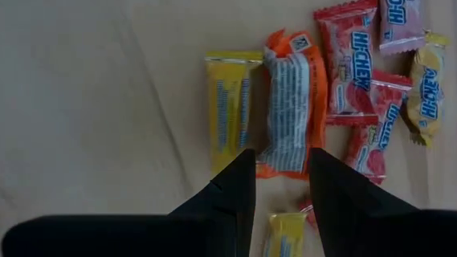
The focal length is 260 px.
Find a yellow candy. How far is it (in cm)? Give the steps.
Pixel: (424, 104)
Endpoints: (422, 144), (430, 33)
Span in the image = √((430 - 422)² + (144 - 33)²) = 111 px
Actual span ≈ 5.8 cm
Distance from the camera = focal length · actual span / span in the image = 260 · 5.8 / 111 = 13.6 cm
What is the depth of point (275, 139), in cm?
11.6
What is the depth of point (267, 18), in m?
0.120
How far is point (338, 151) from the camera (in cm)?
14.6
